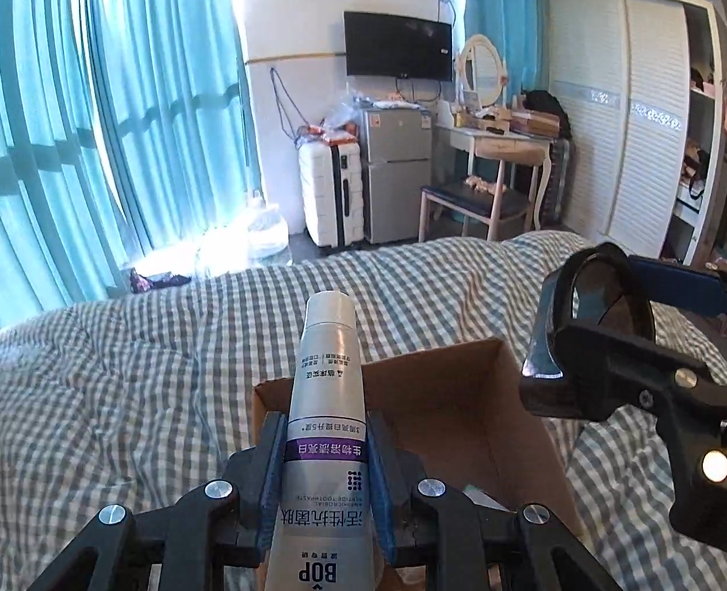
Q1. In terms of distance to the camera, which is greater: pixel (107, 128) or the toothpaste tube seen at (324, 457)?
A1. I'd go with pixel (107, 128).

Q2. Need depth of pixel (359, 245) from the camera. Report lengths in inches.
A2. I'd say 80.2 inches.

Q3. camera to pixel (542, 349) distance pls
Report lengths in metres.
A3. Around 0.113 metres.

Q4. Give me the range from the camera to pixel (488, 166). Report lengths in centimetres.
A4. 194.6 centimetres or so.

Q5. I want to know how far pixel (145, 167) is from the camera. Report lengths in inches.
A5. Approximately 68.7 inches.

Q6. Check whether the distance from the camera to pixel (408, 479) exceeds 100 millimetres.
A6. no

